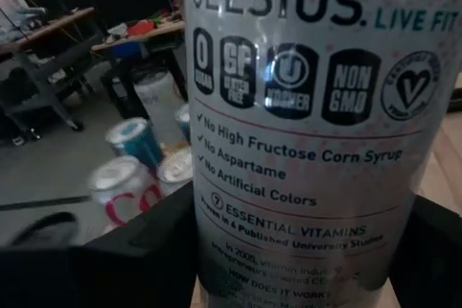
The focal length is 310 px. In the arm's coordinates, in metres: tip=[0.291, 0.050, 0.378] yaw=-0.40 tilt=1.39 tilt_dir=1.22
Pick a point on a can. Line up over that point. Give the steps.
Can: pixel (124, 185)
Going straight down, the gripper lands: below the picture
Offset right in the picture ~ -0.182 m
Offset up in the picture ~ 0.160 m
Picture right, in the arm's axes = (cos(yaw), sin(yaw)) = (cos(-0.40), sin(-0.40)) = (0.921, -0.389)
Picture up, in the arm's axes = (-sin(yaw), cos(yaw)) = (0.389, 0.921)
Move = offset right * picture right + offset up * picture up = -0.182 * (0.921, -0.389) + 0.160 * (0.389, 0.921) = (-0.105, 0.218) m
New position = tip + move = (0.291, 0.050) + (-0.105, 0.218) = (0.186, 0.268) m
Distance to move = sqrt((-0.105)**2 + 0.218**2) = 0.242 m
Lined up already (within 0.02 m)? 0.242 >= 0.02, so no
